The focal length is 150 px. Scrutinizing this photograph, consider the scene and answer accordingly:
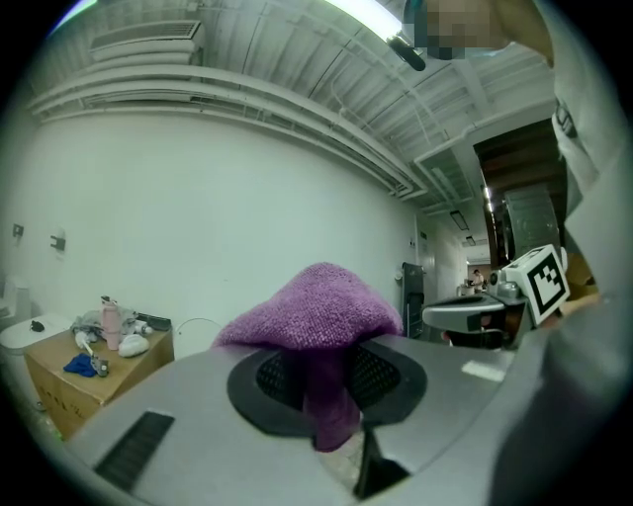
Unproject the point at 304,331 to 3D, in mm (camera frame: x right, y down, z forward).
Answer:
(-7, 41, 72)

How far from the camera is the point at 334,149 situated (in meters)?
1.47

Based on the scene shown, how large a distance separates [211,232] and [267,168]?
0.77 m

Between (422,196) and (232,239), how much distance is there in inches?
117.84

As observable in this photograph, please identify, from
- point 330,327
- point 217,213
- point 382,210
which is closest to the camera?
point 330,327

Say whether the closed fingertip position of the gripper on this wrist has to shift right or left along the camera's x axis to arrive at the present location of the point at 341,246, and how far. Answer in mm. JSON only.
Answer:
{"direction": "right", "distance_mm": 249}

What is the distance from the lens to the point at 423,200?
2.42 meters

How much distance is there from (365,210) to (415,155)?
1.10 metres

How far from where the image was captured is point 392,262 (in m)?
1.97

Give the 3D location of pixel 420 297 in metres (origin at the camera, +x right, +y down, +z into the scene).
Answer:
(1.540, 0.690, 1.922)

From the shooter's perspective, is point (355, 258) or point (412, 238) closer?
point (355, 258)

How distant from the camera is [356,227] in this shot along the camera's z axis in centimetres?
170.6

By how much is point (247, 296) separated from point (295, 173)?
1230mm

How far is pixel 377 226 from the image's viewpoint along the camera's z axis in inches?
74.60

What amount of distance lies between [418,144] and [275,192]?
73.78 inches

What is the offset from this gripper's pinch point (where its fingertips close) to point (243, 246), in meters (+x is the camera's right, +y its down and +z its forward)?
(-0.590, -0.095, 1.005)

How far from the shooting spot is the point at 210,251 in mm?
989

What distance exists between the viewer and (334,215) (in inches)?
61.76

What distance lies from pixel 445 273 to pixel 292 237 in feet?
13.03

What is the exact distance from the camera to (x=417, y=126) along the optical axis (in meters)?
1.21

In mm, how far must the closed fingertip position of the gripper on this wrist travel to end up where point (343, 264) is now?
1466

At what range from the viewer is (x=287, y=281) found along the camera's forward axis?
4.095ft

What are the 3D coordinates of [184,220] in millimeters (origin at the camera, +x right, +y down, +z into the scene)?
(-1011, -236, 908)

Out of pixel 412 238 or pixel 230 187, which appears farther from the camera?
pixel 412 238

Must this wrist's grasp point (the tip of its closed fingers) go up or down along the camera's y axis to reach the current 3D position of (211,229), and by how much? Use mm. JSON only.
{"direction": "up", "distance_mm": 223}

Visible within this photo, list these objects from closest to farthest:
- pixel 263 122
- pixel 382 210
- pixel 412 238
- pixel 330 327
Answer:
pixel 330 327, pixel 263 122, pixel 382 210, pixel 412 238

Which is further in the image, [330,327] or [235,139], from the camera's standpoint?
[235,139]
